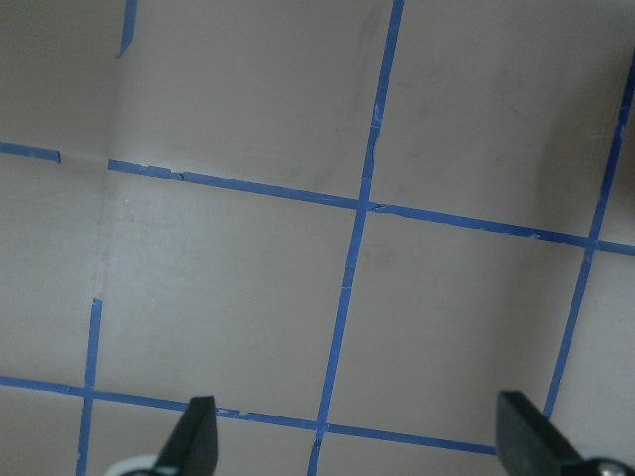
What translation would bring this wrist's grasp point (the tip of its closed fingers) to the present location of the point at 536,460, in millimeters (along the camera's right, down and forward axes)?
(44, 0, -42)

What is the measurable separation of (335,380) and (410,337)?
90 millimetres

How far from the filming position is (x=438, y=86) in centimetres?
44.2

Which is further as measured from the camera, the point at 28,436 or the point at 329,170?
the point at 28,436

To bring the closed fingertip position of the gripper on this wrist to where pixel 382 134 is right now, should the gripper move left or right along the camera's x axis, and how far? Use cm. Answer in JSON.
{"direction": "right", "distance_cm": 4.9}

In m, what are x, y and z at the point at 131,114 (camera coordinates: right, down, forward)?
(-0.180, -0.118, 0.441)

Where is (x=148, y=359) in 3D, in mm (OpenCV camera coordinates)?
(-178, 126, 480)

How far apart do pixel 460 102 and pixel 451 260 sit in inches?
6.11

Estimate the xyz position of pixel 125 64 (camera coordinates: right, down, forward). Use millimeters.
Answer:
(-183, -163, 433)

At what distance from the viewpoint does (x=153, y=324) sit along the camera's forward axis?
0.474 metres

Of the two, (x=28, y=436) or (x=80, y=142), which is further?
(x=28, y=436)

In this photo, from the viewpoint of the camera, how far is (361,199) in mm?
457

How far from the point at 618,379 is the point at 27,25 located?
27.31 inches

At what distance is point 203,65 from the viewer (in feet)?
1.426

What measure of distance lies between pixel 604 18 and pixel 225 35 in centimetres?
35.9

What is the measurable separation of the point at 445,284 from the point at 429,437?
172 millimetres

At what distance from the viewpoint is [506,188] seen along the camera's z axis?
1.505ft

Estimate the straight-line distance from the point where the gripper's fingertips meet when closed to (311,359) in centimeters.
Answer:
33.1

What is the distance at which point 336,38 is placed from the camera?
1.420 ft

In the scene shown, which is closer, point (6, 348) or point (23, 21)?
point (23, 21)

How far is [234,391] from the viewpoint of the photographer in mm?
487

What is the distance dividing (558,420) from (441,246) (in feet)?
0.777

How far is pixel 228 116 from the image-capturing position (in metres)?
0.442

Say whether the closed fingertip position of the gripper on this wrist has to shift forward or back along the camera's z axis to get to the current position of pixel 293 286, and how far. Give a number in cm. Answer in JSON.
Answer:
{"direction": "forward", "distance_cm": 31.0}

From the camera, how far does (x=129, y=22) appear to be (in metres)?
0.428
